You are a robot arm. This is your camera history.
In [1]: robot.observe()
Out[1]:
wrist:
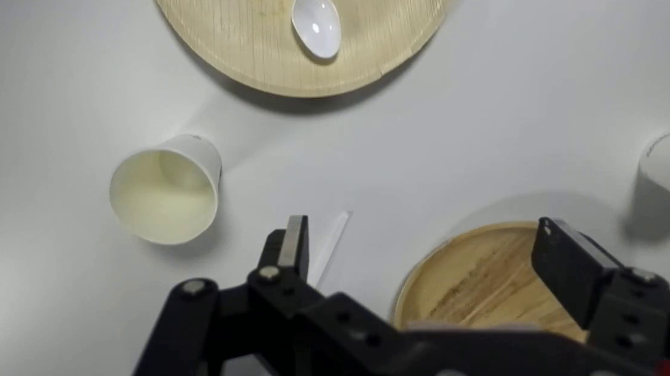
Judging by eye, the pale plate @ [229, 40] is 340 mm from the camera.
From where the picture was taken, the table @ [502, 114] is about 398 mm away.
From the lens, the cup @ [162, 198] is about 361 mm away.
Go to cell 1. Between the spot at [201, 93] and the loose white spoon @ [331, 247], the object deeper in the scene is the loose white spoon @ [331, 247].
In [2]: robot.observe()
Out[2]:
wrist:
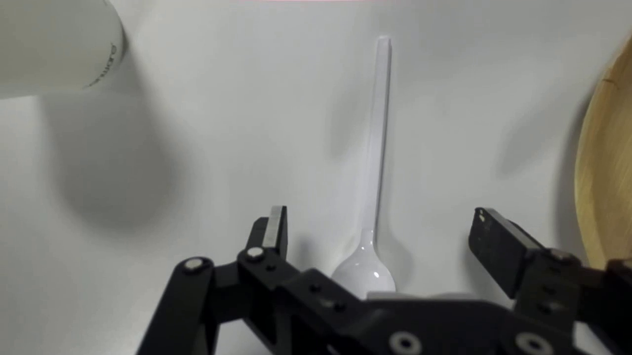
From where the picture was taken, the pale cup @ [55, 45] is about 127 mm away.
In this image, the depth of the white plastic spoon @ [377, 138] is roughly 172 mm.
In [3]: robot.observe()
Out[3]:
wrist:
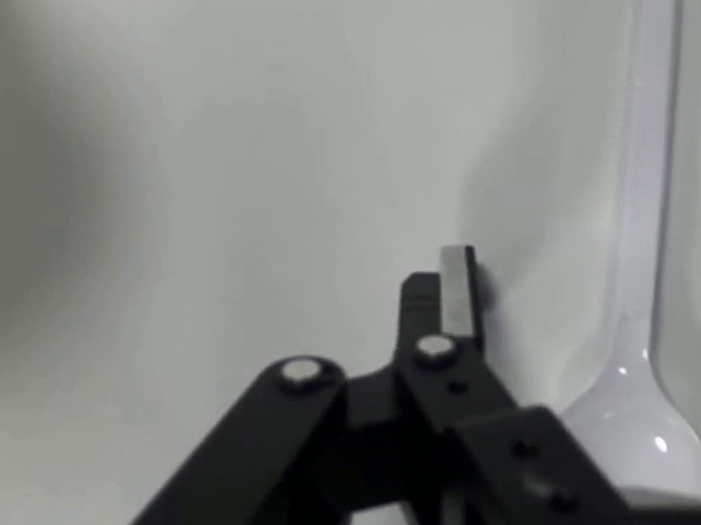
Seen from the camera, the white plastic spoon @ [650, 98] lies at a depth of 151 mm.
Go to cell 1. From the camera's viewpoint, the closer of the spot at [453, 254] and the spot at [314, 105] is the spot at [314, 105].
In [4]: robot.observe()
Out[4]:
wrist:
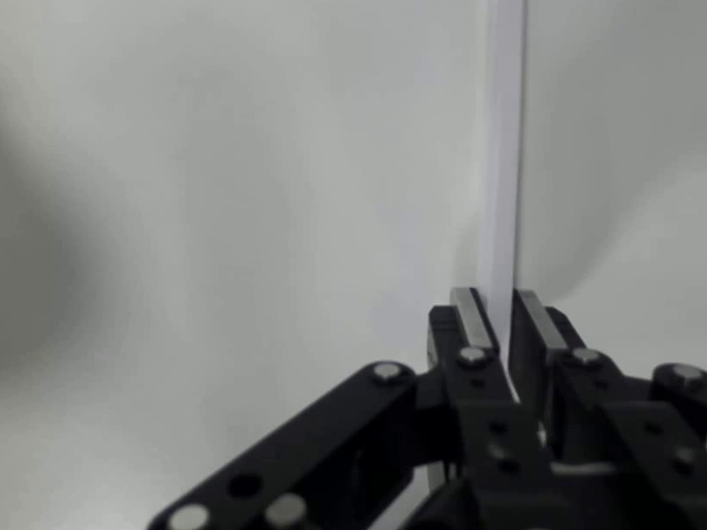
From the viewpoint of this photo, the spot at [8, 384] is 179 mm away.
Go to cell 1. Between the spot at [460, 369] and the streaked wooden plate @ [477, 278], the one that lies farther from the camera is the streaked wooden plate @ [477, 278].
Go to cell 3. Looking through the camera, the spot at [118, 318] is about 181 mm away.
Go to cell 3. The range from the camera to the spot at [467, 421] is 101 mm.
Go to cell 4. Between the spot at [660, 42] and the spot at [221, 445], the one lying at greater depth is the spot at [221, 445].
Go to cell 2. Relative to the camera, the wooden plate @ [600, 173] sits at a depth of 159 mm.
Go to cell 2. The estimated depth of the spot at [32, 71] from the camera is 123 mm.
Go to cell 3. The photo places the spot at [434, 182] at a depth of 162 mm.
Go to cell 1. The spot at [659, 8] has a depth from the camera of 376 mm.
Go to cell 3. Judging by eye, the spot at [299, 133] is 163 mm from the camera.
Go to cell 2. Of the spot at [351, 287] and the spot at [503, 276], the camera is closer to the spot at [503, 276].
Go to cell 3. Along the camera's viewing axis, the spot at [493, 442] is 96 mm out.
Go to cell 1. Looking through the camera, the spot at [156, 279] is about 427 mm away.
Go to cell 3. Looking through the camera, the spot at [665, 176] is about 155 mm away.
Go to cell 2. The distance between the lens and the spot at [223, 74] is 172 mm.
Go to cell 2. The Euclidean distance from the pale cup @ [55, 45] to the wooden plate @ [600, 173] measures 239 mm.
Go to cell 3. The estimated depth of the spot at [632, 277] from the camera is 162 mm.
